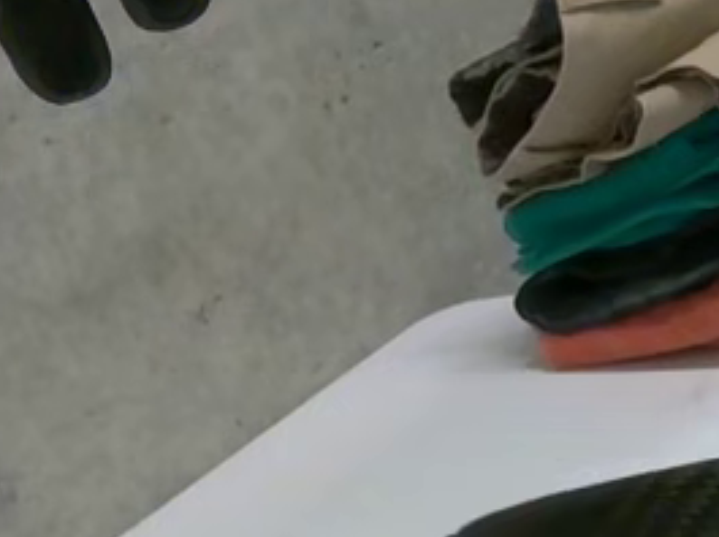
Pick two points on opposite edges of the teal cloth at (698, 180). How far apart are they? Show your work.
Real span ≈ 4.4 cm
Opposite edges: (676, 133), (711, 206)
Span in pixels = √((711 - 676)² + (206 - 133)²) = 81 px
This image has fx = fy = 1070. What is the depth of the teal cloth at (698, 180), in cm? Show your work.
Depth = focal length · real span / span in pixels = 1070 · 4.4 / 81 = 58.1 cm
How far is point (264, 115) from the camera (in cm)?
87.6
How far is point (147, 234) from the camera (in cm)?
78.2
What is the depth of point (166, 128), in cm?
80.3
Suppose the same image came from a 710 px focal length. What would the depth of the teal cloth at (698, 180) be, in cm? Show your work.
Depth = focal length · real span / span in pixels = 710 · 4.4 / 81 = 38.6 cm
